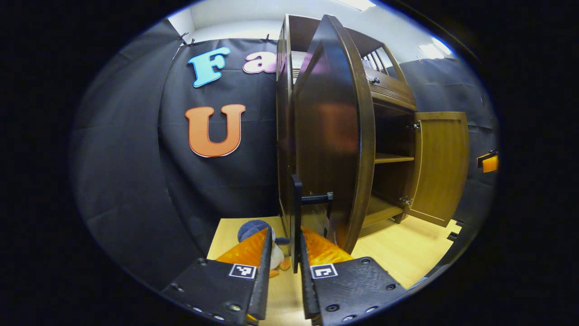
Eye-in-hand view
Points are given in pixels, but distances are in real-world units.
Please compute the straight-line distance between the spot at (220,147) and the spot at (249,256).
About 0.639 metres.
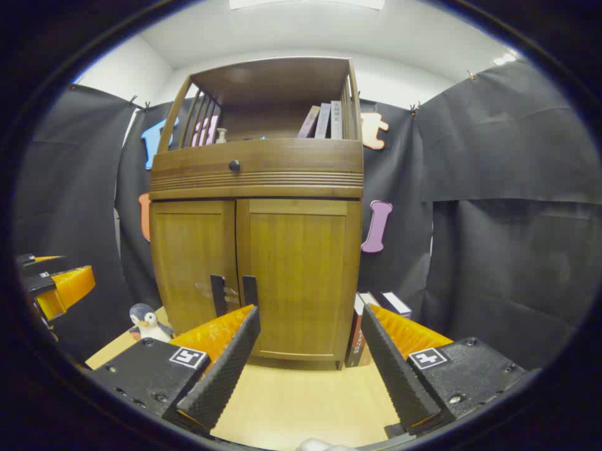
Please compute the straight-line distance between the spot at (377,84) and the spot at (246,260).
About 1.440 metres.
